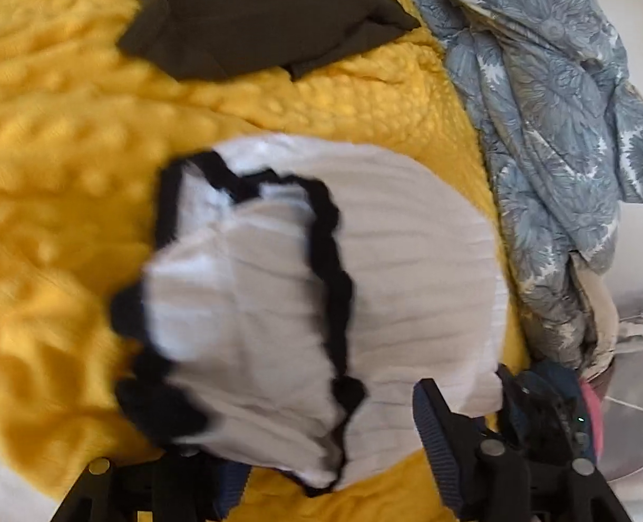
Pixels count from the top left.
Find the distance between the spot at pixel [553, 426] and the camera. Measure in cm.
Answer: From the viewpoint of this photo, the spot at pixel [553, 426] is 21.5 cm away.
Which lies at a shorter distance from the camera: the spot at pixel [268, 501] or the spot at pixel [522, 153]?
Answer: Between the spot at pixel [268, 501] and the spot at pixel [522, 153], the one closer to the camera is the spot at pixel [268, 501].
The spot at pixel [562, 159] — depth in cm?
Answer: Seen from the camera, the spot at pixel [562, 159] lies at a depth of 36.2 cm.
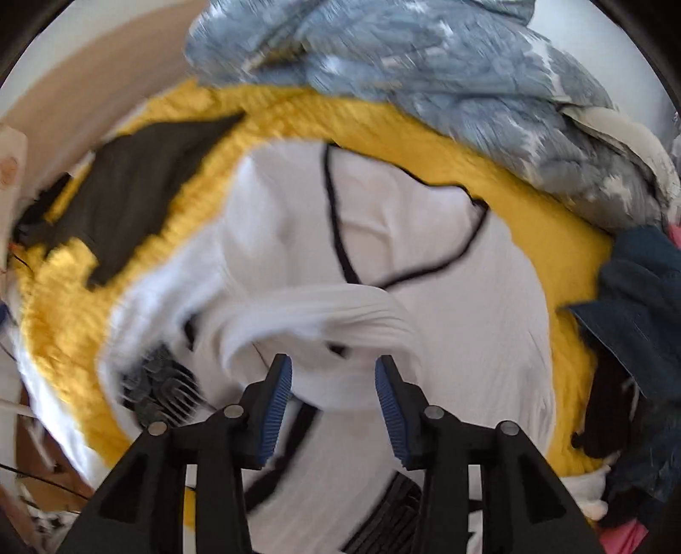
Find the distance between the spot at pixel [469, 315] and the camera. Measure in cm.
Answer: From the viewpoint of this photo, the spot at pixel [469, 315] is 20.2 cm away.
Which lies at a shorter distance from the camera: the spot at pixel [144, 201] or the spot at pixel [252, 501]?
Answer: Between the spot at pixel [144, 201] and the spot at pixel [252, 501], the one closer to the camera is the spot at pixel [252, 501].
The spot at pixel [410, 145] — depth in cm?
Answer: Seen from the camera, the spot at pixel [410, 145] lies at a depth of 32.5 cm.
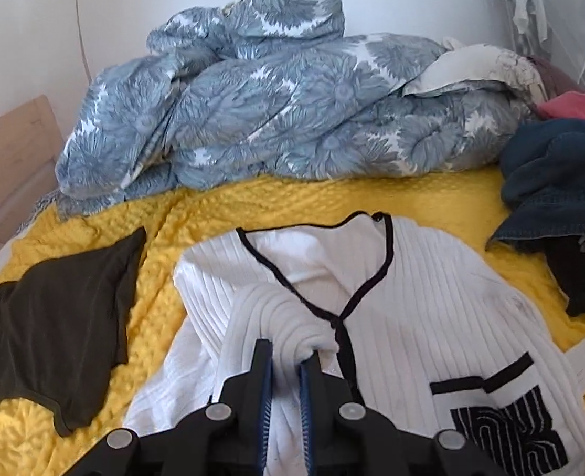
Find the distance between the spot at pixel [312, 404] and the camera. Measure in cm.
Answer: From the viewpoint of this photo, the spot at pixel [312, 404] is 7.4 cm away.
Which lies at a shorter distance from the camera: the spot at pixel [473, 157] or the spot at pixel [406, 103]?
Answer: Between the spot at pixel [473, 157] and the spot at pixel [406, 103], the one closer to the camera is the spot at pixel [473, 157].
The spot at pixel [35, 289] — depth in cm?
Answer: Seen from the camera, the spot at pixel [35, 289] lies at a depth of 39.1 cm.
